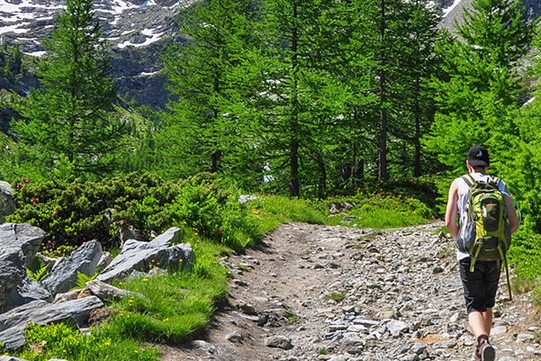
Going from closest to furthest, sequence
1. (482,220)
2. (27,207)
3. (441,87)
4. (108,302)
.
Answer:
(482,220) < (108,302) < (27,207) < (441,87)

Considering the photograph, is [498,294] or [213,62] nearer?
[498,294]

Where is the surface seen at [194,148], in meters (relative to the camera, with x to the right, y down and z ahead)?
(-3.71, -1.72, 33.42)

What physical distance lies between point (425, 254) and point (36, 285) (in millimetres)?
8558

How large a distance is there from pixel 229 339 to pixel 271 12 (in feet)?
59.3

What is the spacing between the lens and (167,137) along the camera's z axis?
34.0m

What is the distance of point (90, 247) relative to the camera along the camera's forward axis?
1282 cm

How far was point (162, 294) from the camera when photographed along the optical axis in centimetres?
1052

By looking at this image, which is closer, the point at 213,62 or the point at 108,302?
the point at 108,302

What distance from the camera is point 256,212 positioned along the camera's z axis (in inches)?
780

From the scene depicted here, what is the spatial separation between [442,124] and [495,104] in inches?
173

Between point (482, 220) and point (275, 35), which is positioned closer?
point (482, 220)

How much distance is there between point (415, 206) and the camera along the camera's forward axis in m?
22.7

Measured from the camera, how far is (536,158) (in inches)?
483

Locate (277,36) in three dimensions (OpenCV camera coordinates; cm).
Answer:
(32, -590, 2621)

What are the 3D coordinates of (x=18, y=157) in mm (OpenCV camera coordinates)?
(-12975, -1371, 35624)

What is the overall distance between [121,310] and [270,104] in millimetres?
15975

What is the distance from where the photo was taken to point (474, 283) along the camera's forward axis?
28.3ft

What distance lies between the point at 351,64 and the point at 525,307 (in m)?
17.8

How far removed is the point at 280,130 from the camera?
81.8 feet

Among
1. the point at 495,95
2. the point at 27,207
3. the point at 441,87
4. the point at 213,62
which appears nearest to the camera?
the point at 27,207

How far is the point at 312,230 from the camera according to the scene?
20.5m

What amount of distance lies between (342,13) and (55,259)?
18.6m
